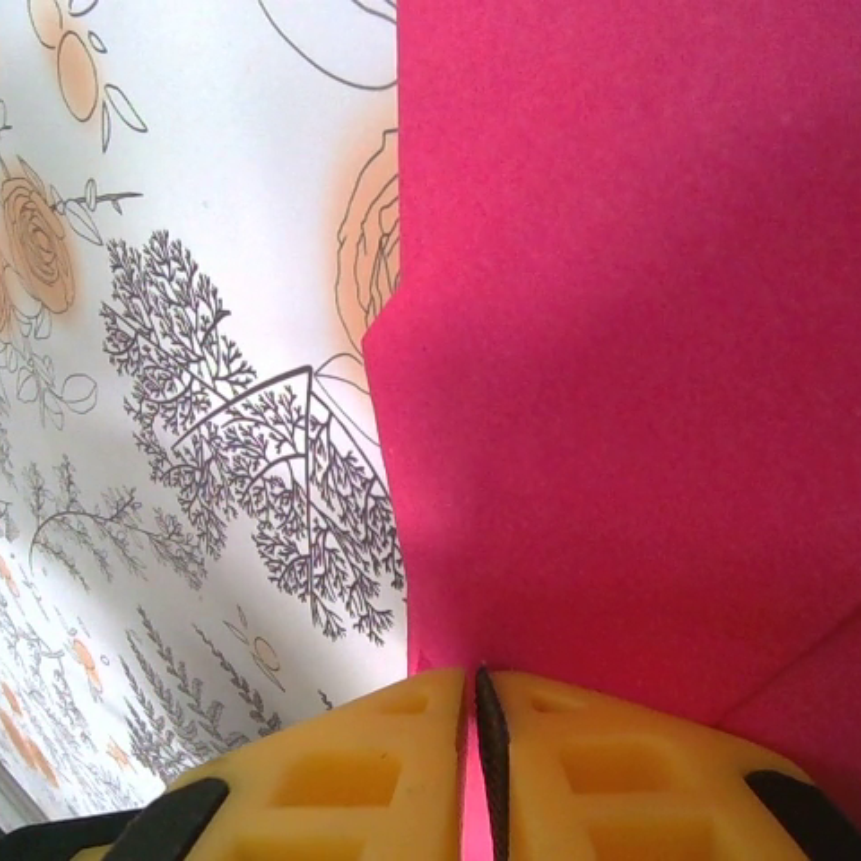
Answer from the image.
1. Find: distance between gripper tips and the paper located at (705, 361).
2.2 inches.
